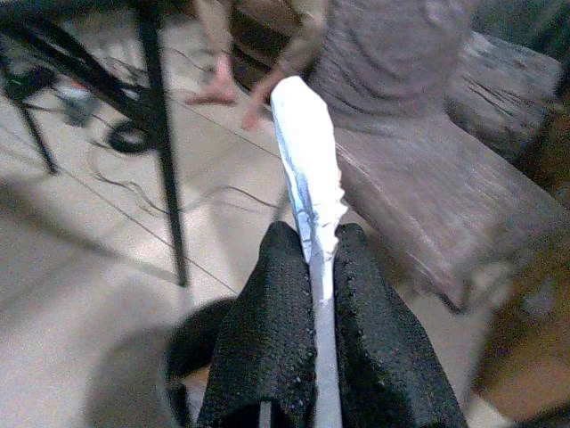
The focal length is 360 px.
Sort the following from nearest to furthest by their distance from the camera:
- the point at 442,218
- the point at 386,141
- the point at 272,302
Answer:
the point at 272,302 < the point at 442,218 < the point at 386,141

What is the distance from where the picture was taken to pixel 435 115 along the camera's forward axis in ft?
2.756

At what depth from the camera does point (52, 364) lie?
724 mm

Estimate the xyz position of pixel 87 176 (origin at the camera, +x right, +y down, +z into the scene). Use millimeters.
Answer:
(-575, -103, 1057)

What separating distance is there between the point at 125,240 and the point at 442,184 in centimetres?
75.7

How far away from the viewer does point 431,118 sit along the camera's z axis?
2.718 ft

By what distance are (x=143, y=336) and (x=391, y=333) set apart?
83.4cm

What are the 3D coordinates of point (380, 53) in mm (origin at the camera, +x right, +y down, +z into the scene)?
(184, -305, 700)

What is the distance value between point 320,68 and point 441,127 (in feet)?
1.037

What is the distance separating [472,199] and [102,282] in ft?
2.656

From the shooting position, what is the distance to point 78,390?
0.699 m

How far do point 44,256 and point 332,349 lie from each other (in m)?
0.997

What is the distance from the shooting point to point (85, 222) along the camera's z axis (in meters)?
0.949

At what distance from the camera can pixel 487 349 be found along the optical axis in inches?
34.65

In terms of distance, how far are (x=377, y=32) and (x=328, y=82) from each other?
0.126 m

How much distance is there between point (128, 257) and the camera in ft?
2.962

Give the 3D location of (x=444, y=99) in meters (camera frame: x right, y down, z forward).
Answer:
(0.373, -0.262, 0.849)

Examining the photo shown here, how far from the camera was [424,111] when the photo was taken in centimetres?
82.7

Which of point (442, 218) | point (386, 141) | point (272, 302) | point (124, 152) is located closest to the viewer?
point (272, 302)

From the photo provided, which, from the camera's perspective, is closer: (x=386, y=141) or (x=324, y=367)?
(x=324, y=367)

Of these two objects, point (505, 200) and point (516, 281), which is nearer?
point (505, 200)

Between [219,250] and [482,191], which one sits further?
[219,250]

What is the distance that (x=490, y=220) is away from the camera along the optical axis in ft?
2.000
